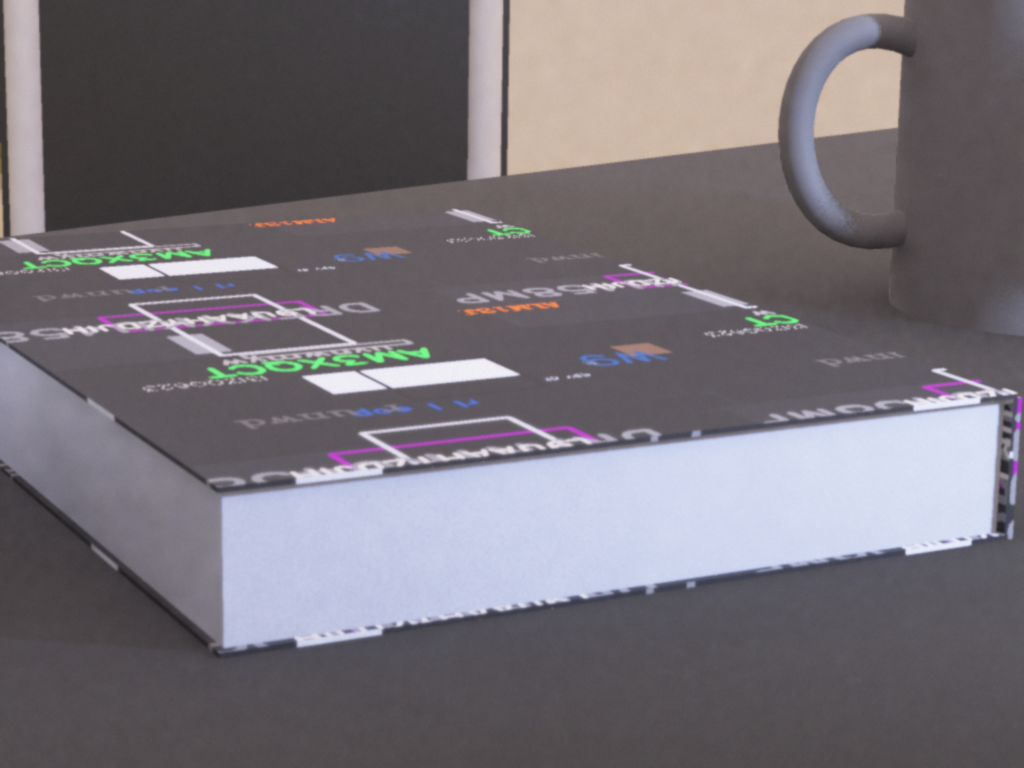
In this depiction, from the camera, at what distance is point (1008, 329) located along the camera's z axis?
0.66 m

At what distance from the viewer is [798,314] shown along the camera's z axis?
0.68 meters

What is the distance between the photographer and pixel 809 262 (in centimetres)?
76.0

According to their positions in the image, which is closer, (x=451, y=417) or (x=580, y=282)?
(x=451, y=417)

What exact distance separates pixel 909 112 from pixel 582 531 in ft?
0.94

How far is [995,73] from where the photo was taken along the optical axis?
64.5 centimetres

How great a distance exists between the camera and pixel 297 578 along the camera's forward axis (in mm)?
401

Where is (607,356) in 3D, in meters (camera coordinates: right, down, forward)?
(0.019, -0.006, 0.488)

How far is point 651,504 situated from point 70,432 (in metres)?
0.12

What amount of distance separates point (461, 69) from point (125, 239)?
142.8cm

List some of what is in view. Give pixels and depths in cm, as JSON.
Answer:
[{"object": "mug", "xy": [938, 157], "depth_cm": 66.3}]

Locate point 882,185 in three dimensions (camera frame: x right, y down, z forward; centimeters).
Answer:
(14.2, -7.6, 92.4)

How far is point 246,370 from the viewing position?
0.47 meters

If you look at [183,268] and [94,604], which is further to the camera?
[183,268]

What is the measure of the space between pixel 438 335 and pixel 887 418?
0.10 metres

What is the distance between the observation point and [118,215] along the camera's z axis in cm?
200.8

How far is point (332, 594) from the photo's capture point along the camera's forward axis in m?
0.41

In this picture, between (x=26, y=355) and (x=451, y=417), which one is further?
(x=26, y=355)
